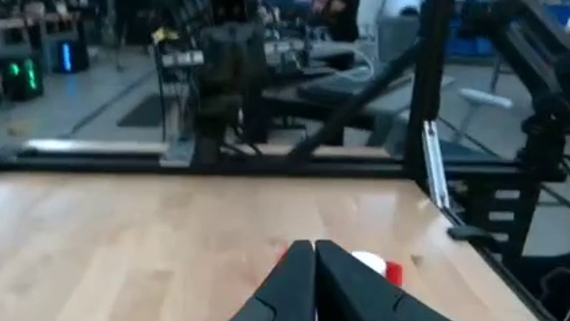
Measured from the camera, the surface at (x=176, y=39) is 0.522 meters away.
The surface at (x=124, y=118) lies at a distance from the surface at (x=148, y=133) of about 0.416 meters.
Between the surface at (x=11, y=35) and the surface at (x=124, y=118), the one closer to the camera is the surface at (x=124, y=118).
The camera sees the surface at (x=307, y=54) at a depth of 0.558 meters.
The distance from the camera to the surface at (x=148, y=133) is 3.006 meters.
Relative to the camera, the surface at (x=250, y=288) sits at a depth of 0.441 meters.
The camera is separated from the surface at (x=102, y=276) by 0.442 meters.
